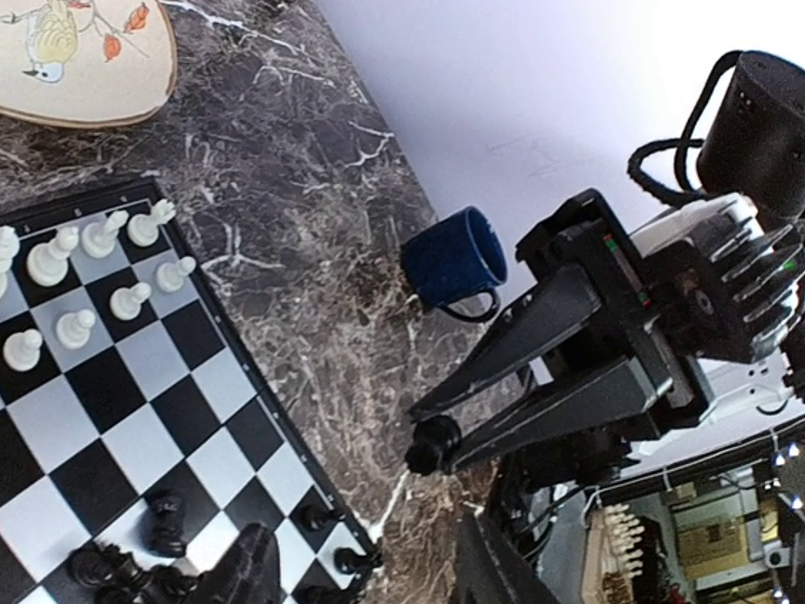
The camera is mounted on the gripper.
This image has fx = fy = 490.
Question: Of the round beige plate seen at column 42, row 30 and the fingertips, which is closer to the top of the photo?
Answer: The round beige plate seen at column 42, row 30 is nearer the top of the photo than the fingertips.

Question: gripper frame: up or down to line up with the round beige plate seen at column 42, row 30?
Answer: To aim directly at the round beige plate seen at column 42, row 30, the end effector must shift, in its own frame, up.

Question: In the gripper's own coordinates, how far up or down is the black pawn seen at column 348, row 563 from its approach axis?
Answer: In the end effector's frame, the vertical correction needed to align with the black pawn seen at column 348, row 563 is 16.9 centimetres down.

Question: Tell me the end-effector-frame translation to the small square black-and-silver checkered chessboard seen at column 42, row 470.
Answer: Move the gripper 12.9 centimetres left, 4.5 centimetres down and 5.1 centimetres forward.

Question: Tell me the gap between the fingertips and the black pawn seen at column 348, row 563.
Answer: Around 20.0 centimetres, I'd say.

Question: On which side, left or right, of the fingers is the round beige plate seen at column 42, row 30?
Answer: That's left.

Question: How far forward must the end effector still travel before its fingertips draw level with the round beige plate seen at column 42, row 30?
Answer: 21.2 centimetres ahead.

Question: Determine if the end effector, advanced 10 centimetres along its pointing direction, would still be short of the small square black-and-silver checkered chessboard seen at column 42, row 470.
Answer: No

